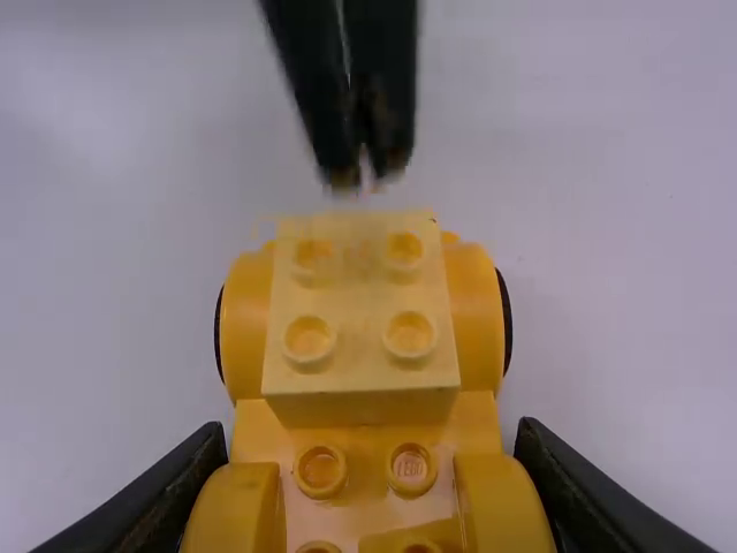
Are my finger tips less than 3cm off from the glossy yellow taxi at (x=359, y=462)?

Yes

